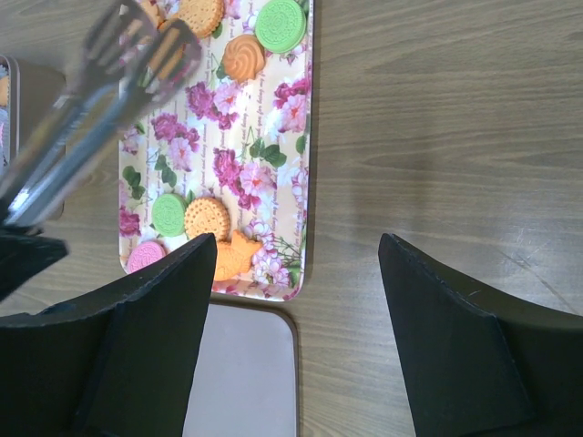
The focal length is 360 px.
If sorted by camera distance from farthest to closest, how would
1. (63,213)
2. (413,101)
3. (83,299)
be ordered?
(63,213), (413,101), (83,299)

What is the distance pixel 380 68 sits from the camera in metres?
0.281

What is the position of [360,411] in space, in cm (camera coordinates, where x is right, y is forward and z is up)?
(5.5, 30.1, -16.2)

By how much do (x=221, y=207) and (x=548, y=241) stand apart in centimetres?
26.0

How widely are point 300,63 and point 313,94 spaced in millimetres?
29

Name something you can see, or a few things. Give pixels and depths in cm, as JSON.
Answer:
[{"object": "floral tray", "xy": [240, 173], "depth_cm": 33.0}]

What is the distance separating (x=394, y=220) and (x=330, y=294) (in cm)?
8.4

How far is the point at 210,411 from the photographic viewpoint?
1.177 feet

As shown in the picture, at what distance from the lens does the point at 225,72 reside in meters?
0.330

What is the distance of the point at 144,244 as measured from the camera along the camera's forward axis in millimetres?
371

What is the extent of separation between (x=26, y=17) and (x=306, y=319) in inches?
20.03

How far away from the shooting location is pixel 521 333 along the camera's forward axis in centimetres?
6.0

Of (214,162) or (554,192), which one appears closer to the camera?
(554,192)

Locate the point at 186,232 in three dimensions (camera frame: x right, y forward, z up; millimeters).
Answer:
(-109, 354, -11)

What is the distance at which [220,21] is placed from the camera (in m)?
0.330

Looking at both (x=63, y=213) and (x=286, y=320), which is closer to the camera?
(x=286, y=320)

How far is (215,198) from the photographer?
342 mm

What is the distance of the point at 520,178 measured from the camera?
0.247 meters
